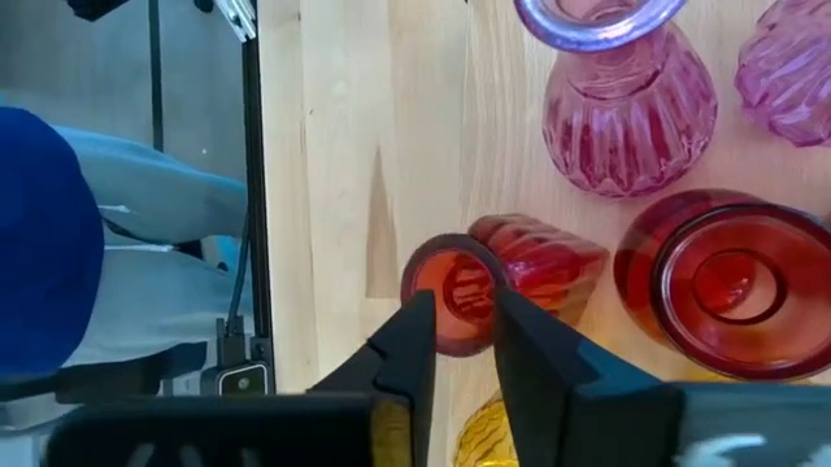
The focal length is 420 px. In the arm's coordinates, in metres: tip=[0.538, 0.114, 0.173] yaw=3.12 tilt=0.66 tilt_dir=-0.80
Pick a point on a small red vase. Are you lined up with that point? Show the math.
Small red vase: pixel (500, 275)
Spot straight below the gripper: (480, 302)
Offset right in the picture: about 0.005 m
Offset up in the picture: about 0.008 m
Picture right, in the arm's axes = (cos(yaw), sin(yaw)) = (cos(3.12), sin(3.12)) = (-1.000, 0.022)
Picture up, in the arm's axes = (-sin(yaw), cos(yaw)) = (-0.022, -1.000)
Move = offset right * picture right + offset up * picture up = 0.005 * (-1.000, 0.022) + 0.008 * (-0.022, -1.000) = (-0.005, -0.008) m
Goal = tip + move = (0.538, 0.114) + (-0.005, -0.008) = (0.533, 0.106) m
Length of the move = sqrt((-0.005)^2 + (-0.008)^2) = 0.009 m
Lined up (within 0.02 m)? 0.009 < 0.02, so yes
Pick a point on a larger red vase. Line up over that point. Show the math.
Larger red vase: pixel (730, 284)
Spot straight below the gripper: (480, 302)
Offset right in the picture: about 0.060 m
Offset up in the picture: about 0.005 m
Picture right, in the arm's axes = (cos(yaw), sin(yaw)) = (cos(3.12), sin(3.12)) = (-1.000, 0.022)
Picture up, in the arm's axes = (-sin(yaw), cos(yaw)) = (-0.022, -1.000)
Move = offset right * picture right + offset up * picture up = 0.060 * (-1.000, 0.022) + 0.005 * (-0.022, -1.000) = (-0.060, -0.004) m
Goal = tip + move = (0.538, 0.114) + (-0.060, -0.004) = (0.478, 0.110) m
Length of the move = sqrt((-0.060)^2 + (-0.004)^2) = 0.060 m
Lined up before the move (within 0.02 m)? 0.060 >= 0.02, so no
